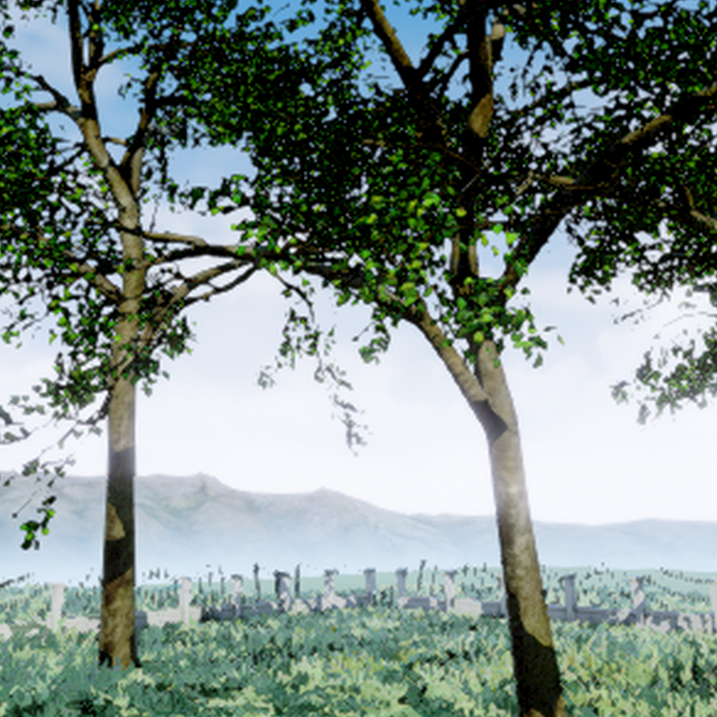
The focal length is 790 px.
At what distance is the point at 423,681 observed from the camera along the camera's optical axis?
72.6ft

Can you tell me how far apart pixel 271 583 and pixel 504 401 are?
65.9 meters

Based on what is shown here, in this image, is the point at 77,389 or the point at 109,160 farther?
the point at 77,389

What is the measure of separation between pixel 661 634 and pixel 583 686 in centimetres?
1418

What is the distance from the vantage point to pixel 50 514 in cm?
1306

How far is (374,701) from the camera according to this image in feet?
67.8

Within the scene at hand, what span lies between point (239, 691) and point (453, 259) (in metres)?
13.9

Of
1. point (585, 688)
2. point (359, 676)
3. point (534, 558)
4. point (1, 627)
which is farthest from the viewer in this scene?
point (1, 627)

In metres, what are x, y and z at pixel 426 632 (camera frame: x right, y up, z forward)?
(2.68, -11.06, 33.82)

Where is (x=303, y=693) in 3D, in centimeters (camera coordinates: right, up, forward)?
(-156, -889, 2214)

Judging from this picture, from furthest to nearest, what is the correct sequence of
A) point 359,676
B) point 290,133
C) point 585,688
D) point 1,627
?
point 1,627, point 359,676, point 585,688, point 290,133

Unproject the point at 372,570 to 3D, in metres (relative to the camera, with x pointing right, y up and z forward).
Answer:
(0.62, -11.58, 45.32)

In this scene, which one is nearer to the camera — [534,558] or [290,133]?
[534,558]

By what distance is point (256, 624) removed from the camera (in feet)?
118

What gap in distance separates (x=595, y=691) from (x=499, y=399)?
984 centimetres

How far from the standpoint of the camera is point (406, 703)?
2091 cm

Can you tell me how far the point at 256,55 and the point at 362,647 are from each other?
21.4m

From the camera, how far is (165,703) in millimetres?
20694

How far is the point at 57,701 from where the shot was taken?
65.1 ft

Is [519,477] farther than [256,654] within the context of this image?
No

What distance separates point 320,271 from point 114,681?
46.4 feet

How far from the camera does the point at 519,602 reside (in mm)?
13873

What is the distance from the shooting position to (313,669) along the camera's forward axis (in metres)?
25.1
